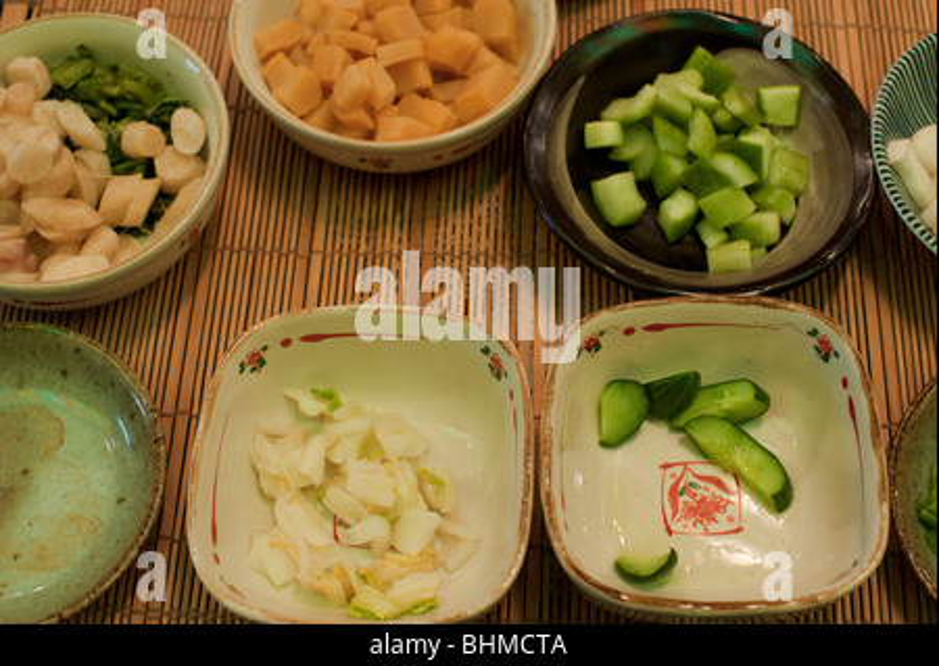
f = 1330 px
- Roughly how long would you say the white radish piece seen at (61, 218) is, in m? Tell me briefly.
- It measures roughly 0.033 m.
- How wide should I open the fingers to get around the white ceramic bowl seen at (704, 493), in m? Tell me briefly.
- Around 0.141 m, I'd say.
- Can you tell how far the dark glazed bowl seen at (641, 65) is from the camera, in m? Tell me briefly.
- It's about 0.621 m away.
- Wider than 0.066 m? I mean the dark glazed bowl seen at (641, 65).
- yes
